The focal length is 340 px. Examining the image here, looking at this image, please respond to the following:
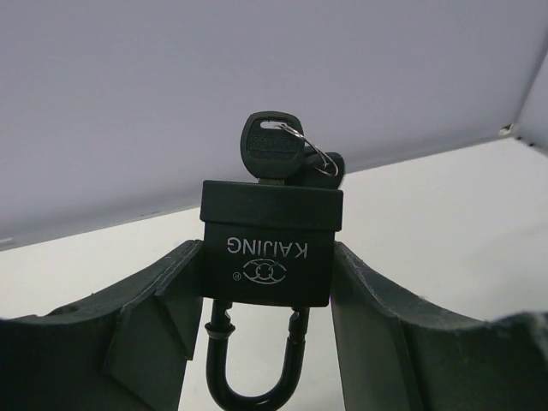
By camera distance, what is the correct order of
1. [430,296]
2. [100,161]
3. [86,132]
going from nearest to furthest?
[430,296], [86,132], [100,161]

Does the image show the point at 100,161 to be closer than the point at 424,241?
No

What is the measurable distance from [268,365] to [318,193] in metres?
0.264

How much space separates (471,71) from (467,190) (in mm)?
229

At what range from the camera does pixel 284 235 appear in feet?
0.427

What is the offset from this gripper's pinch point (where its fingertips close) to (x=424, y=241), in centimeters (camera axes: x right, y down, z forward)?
(20.3, 2.9, 30.3)

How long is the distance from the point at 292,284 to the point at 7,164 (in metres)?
0.511

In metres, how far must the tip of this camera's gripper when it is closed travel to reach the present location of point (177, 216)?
0.409

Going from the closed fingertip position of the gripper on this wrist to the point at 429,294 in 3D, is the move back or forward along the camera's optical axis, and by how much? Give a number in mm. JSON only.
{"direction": "forward", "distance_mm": 239}

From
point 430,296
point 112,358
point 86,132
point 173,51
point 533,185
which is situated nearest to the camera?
point 112,358

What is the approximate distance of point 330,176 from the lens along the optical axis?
14.5cm

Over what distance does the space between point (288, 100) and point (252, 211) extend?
432 millimetres

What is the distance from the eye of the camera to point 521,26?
0.568 metres

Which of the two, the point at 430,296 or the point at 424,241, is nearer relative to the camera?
the point at 430,296

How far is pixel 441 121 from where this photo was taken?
0.645 meters

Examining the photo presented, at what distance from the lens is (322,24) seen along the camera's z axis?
0.468 m

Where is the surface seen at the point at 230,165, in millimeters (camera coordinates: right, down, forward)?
(-79, -73, 568)

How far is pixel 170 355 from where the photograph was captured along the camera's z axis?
9.9 cm

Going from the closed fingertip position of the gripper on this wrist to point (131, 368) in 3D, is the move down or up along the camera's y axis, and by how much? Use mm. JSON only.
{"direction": "down", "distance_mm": 19}

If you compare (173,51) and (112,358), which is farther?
(173,51)

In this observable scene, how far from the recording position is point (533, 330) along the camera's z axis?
3.4cm

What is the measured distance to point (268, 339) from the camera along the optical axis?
359 mm

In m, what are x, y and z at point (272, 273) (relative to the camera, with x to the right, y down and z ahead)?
(-0.002, 0.025, 0.130)

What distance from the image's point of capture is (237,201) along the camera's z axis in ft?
0.430

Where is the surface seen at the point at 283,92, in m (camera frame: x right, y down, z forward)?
(0.009, -0.180, 0.515)

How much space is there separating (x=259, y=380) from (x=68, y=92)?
41.8cm

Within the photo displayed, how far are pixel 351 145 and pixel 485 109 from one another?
0.295 metres
